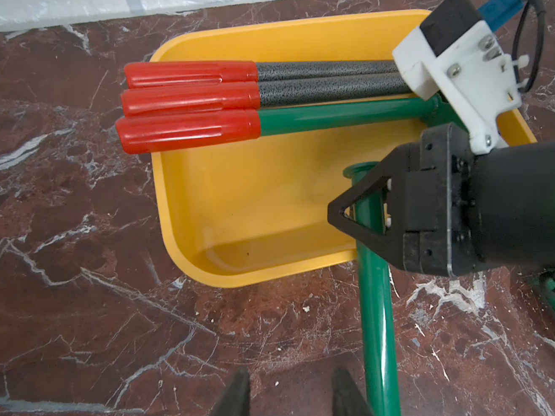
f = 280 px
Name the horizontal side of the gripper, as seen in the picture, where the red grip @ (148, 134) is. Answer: left
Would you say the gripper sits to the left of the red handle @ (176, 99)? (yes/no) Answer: no
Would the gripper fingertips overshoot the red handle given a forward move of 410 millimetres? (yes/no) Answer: yes
